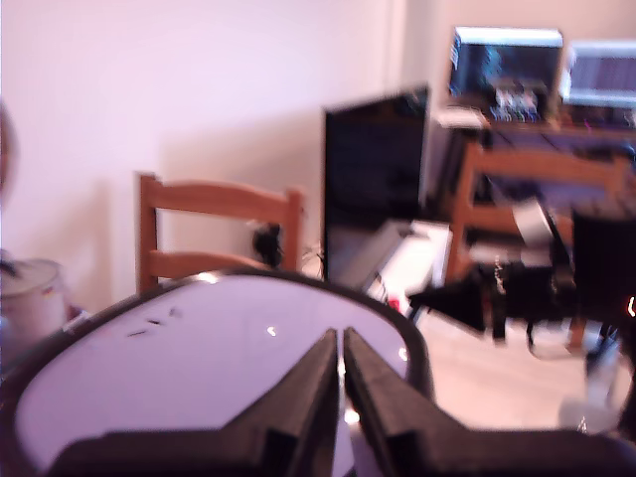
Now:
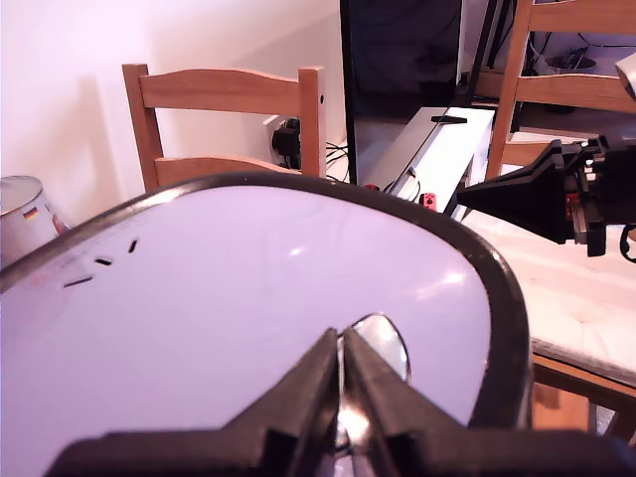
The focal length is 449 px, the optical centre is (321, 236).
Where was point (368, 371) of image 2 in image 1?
on the gripper
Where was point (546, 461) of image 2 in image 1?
on the gripper
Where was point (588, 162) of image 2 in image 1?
[498, 280]
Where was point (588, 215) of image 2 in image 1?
[495, 317]
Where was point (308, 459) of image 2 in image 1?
on the gripper
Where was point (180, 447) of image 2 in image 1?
on the gripper
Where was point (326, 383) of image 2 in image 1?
on the gripper
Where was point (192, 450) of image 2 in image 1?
on the gripper
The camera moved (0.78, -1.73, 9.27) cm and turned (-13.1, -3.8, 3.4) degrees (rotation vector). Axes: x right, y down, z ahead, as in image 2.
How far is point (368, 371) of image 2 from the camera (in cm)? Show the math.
Same point in image 1: it moves with the camera, so can't triangulate
Depth ≈ 10.1 cm
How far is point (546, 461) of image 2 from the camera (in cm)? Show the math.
Same point in image 1: it moves with the camera, so can't triangulate
Depth ≈ 5.2 cm
